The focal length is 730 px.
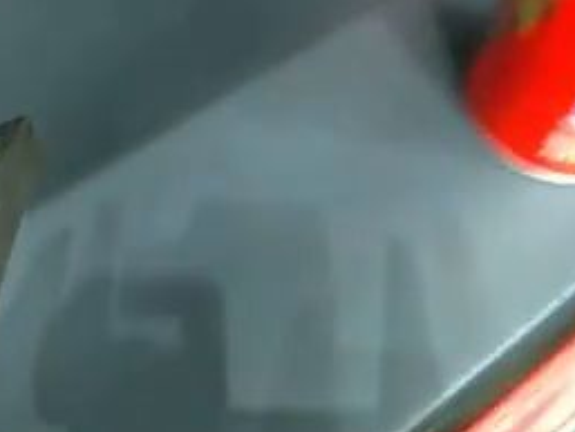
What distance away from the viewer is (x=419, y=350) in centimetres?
21.3

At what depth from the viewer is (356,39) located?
0.267m

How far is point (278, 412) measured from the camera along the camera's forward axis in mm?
202

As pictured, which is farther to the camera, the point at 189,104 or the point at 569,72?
the point at 189,104

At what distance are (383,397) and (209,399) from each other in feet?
0.158

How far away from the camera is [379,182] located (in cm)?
23.8

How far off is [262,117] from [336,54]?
0.039 meters

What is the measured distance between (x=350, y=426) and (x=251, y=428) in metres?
0.027

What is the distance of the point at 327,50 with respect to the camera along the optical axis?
0.264 meters

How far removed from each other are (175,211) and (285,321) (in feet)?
0.162

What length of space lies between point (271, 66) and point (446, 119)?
0.209 feet

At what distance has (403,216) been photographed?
0.233m

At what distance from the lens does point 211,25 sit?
26.8 centimetres

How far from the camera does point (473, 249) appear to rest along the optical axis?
229 millimetres

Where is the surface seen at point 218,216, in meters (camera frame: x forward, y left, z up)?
(0.230, 0.022, 0.000)

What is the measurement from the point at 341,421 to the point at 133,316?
66 mm

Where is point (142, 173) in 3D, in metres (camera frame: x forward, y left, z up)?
(0.236, 0.047, 0.014)

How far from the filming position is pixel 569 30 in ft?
0.625

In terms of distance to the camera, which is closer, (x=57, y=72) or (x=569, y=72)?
(x=569, y=72)

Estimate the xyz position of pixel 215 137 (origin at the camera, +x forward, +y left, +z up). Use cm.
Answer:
(24.4, 2.4, 2.6)

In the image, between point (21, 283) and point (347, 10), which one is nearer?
point (21, 283)
